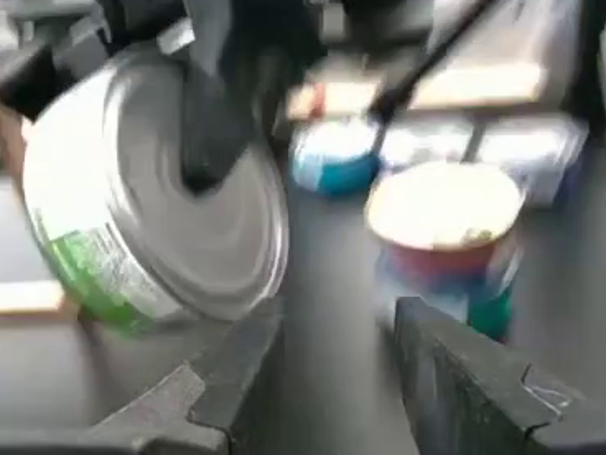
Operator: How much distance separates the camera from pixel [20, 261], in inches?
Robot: roughly 17.3in
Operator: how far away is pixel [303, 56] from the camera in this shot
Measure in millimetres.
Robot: roughly 198mm
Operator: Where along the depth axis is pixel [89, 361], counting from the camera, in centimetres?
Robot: roughly 32.8cm
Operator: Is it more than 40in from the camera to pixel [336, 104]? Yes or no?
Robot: no
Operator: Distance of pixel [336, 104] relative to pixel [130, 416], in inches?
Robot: roughly 22.9in
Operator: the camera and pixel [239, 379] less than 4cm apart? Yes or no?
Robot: no
